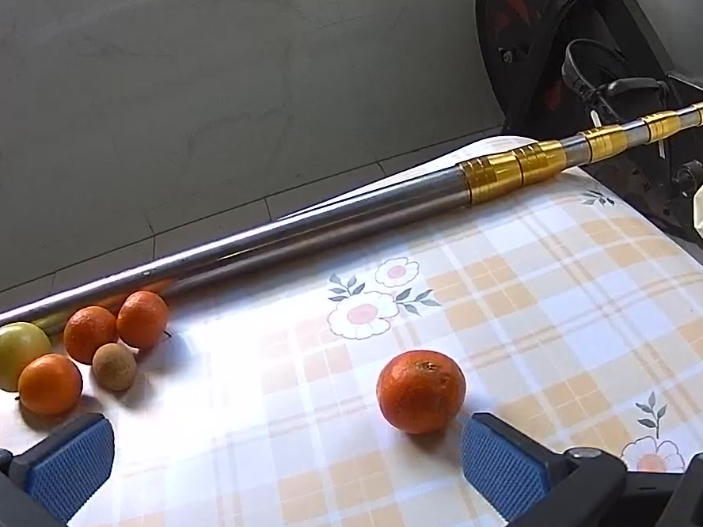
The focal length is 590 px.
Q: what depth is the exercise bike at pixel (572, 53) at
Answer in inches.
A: 23.0 inches.
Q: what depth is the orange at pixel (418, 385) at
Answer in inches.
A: 9.4 inches.
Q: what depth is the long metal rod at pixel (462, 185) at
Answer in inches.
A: 14.6 inches.
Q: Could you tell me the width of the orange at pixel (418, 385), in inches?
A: 1.5 inches.
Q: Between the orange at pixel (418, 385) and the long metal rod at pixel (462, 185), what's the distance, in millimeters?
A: 179 millimeters.
